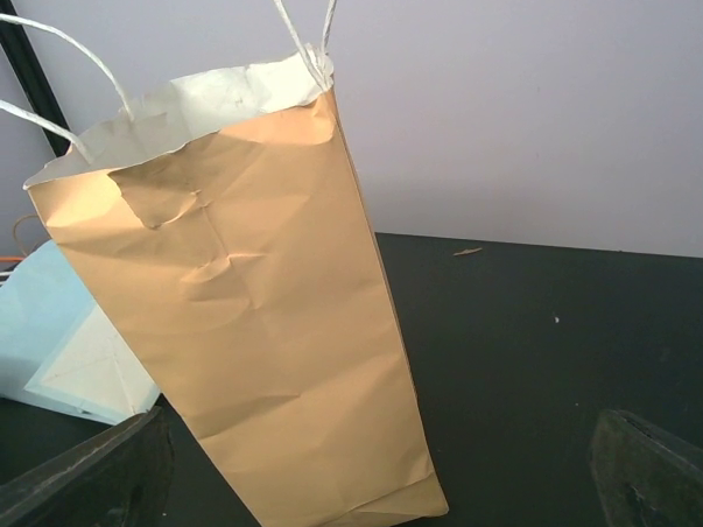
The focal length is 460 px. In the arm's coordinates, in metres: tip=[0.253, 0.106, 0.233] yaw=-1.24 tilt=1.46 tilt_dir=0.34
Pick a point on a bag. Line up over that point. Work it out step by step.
Bag: at (205, 212)
Going straight down, the gripper lands: below the picture
Error right in the picture ≈ -0.061 m
Error up in the picture ≈ 0.085 m
Picture right, in the arm's axes = (cos(yaw), sin(yaw)) = (cos(-1.24), sin(-1.24)) = (0.325, -0.946)
Picture up, in the arm's axes = (-sin(yaw), cos(yaw)) = (0.946, 0.325)
Move = error right * picture right + error up * picture up = -0.061 * (0.325, -0.946) + 0.085 * (0.946, 0.325) = (0.061, 0.085) m
New position = tip + move = (0.253, 0.106) + (0.061, 0.085) = (0.314, 0.191) m
Length of the move = sqrt(0.061^2 + 0.085^2) = 0.105 m
Lined up to begin with (within 0.02 m)? 0.105 >= 0.02, so no
